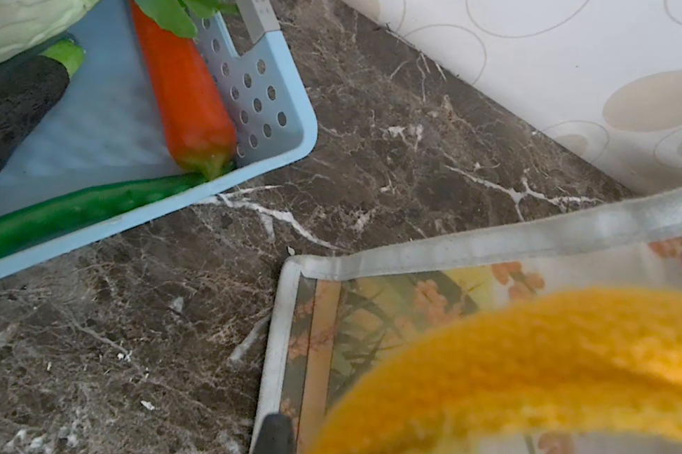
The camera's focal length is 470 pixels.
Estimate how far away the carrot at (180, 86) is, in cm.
26.3
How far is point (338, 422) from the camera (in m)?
0.071
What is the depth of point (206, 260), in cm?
28.6
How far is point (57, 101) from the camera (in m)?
0.252
